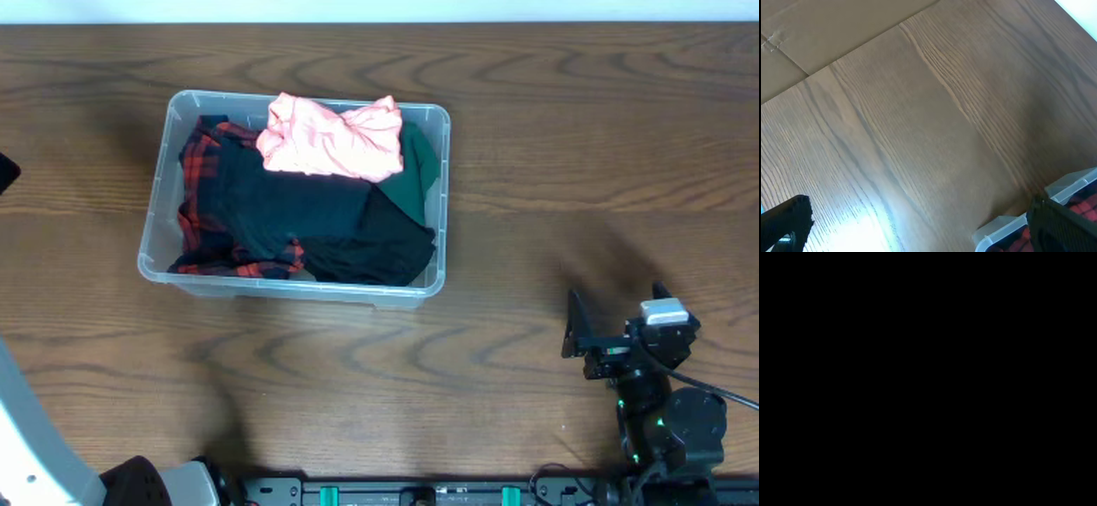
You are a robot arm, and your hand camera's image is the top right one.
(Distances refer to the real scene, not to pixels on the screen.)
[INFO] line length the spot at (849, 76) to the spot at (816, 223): 31.9 centimeters
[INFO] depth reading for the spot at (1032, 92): 50.9 centimeters
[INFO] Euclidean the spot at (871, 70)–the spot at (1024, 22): 38.0 centimeters
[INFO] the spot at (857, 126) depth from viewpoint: 48.3 centimeters
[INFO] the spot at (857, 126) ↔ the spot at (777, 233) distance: 42.3 centimeters
